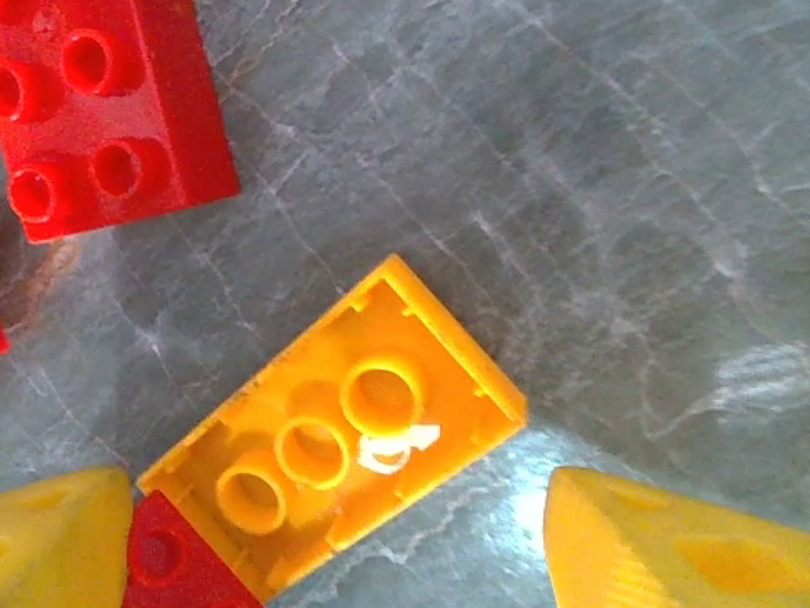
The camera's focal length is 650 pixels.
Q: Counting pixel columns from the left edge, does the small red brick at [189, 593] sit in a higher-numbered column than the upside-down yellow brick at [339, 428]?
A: no
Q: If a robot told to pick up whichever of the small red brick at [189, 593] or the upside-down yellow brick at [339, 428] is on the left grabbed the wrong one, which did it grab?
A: the upside-down yellow brick
